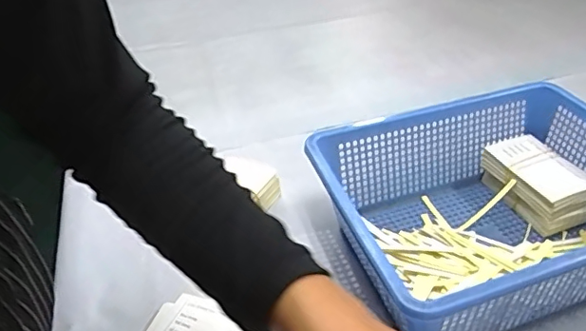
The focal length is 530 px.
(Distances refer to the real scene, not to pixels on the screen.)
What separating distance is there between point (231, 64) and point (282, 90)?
5.23 inches

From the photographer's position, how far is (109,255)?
1.805 ft

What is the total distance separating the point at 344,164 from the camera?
54.5 cm

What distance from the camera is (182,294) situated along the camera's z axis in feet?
1.623

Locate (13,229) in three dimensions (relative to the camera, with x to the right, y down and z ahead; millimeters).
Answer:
(-220, 50, 447)

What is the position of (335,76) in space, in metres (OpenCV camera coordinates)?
(0.068, -0.140, 0.826)

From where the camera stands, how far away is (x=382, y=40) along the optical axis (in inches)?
37.36

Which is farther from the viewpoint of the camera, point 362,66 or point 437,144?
point 362,66

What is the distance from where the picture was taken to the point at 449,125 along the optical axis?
1.830ft

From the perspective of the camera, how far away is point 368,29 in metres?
0.990

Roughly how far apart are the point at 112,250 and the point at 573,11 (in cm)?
112.1

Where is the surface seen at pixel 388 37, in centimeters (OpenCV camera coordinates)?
(17.7, -23.5, 95.7)

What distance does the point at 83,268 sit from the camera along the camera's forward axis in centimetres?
54.1

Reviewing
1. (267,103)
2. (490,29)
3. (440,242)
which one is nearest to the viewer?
(440,242)

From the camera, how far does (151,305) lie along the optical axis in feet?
1.619

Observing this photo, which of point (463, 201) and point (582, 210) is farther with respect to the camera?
point (463, 201)

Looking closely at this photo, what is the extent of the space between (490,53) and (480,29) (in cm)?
10.3

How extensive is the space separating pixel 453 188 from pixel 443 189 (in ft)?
0.039

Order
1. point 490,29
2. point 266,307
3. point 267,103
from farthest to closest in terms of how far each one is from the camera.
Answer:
point 490,29
point 267,103
point 266,307

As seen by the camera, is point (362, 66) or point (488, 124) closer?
point (488, 124)

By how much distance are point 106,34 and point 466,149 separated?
413 millimetres

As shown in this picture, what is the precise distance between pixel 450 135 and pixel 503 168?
6.6cm

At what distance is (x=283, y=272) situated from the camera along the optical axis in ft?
0.871
